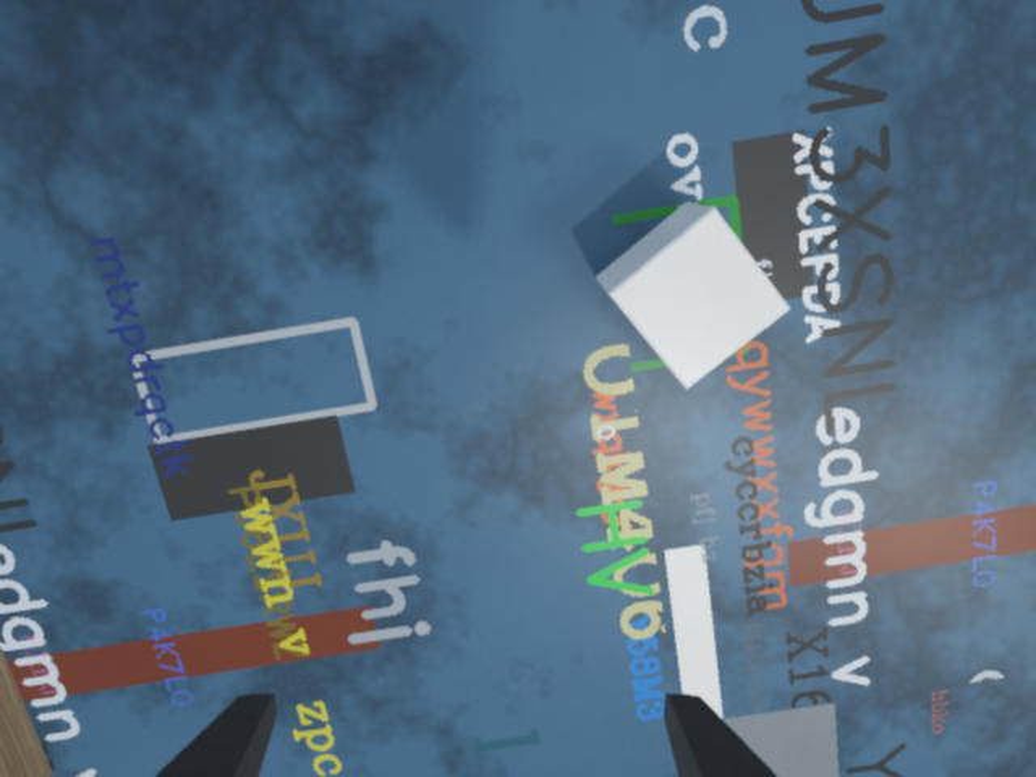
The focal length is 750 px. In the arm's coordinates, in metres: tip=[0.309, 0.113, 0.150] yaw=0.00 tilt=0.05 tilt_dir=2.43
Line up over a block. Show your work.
Block: at (693, 292)
Spot straight below the gripper: (495, 408)
Offset right in the image: about 0.057 m
Offset up in the image: about 0.049 m
Image right, in the arm's axes = (cos(yaw), sin(yaw)) = (cos(0.00), sin(0.00)) = (1.000, 0.000)
Image up, in the arm's axes = (-sin(yaw), cos(yaw)) = (0.000, 1.000)
Move = offset right * image right + offset up * image up = 0.057 * (1.000, 0.000) + 0.049 * (0.000, 1.000) = (0.057, 0.049) m
New position = tip + move = (0.309, 0.113) + (0.057, 0.049) = (0.366, 0.162) m
Length of the move = sqrt(0.057^2 + 0.049^2) = 0.075 m
Already lined up (within 0.02 m)? 0.075 >= 0.02, so no
